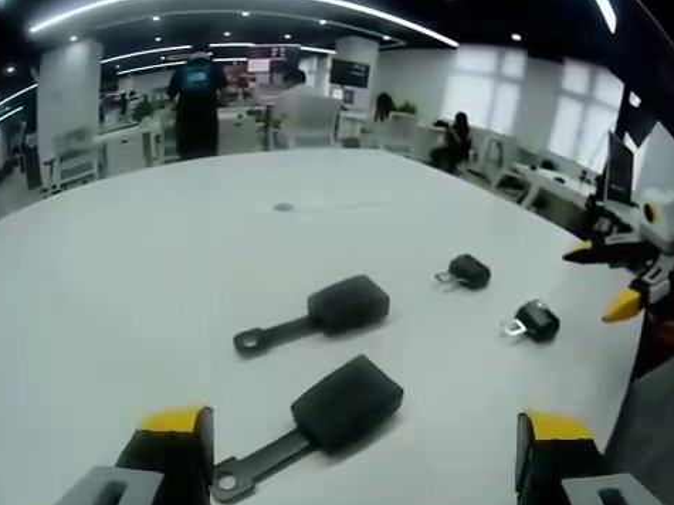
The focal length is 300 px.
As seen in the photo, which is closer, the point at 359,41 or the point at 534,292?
the point at 534,292

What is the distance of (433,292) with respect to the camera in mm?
366

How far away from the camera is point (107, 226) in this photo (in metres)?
0.441

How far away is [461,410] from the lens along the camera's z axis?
21.5 centimetres

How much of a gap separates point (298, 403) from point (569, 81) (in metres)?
5.359

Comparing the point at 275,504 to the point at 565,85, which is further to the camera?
the point at 565,85

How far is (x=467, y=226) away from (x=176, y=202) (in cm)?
60.5

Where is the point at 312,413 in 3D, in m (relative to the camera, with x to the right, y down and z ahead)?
(-0.018, 0.108, 0.184)

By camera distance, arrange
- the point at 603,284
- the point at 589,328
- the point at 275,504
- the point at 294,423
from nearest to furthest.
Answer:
the point at 275,504
the point at 294,423
the point at 589,328
the point at 603,284

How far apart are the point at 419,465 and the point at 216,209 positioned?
20.32 inches

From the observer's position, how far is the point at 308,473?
165 mm

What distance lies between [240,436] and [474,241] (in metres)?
0.496

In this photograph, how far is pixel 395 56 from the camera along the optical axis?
5434mm

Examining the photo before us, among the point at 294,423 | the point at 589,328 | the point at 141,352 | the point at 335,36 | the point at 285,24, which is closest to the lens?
the point at 294,423

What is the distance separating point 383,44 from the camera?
5464mm

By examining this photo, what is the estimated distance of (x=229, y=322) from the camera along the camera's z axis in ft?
0.943

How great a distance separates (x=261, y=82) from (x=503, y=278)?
14.470 feet

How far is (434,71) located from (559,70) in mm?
2418

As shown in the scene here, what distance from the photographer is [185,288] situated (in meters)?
0.326

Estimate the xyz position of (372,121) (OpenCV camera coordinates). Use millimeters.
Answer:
(558, -2202, 4700)

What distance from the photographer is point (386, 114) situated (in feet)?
15.538

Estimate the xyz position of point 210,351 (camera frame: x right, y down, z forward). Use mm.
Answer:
(-118, 89, 252)

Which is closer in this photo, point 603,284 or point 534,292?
point 534,292
